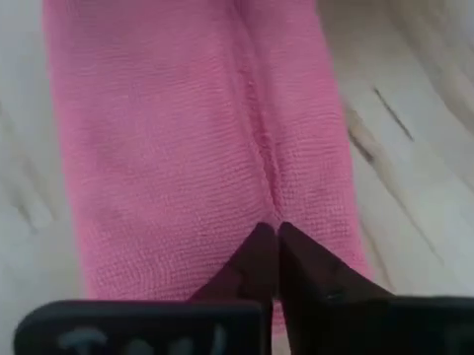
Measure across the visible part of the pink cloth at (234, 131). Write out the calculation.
True size ≈ 11.2 cm
Edges: (63, 156), (341, 117)
Size in pixels = √((341 − 63)² + (156 − 117)²) = 281 px
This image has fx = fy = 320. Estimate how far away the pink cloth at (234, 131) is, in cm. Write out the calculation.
Depth = focal length × true size ÷ size in pixels = 320 × 11.2 ÷ 281 = 12.8 cm
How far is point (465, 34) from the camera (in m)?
0.144
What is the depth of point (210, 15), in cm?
13.2
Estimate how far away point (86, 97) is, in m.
0.130
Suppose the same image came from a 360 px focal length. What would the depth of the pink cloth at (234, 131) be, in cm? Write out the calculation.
Depth = focal length × true size ÷ size in pixels = 360 × 11.2 ÷ 281 = 14.3 cm
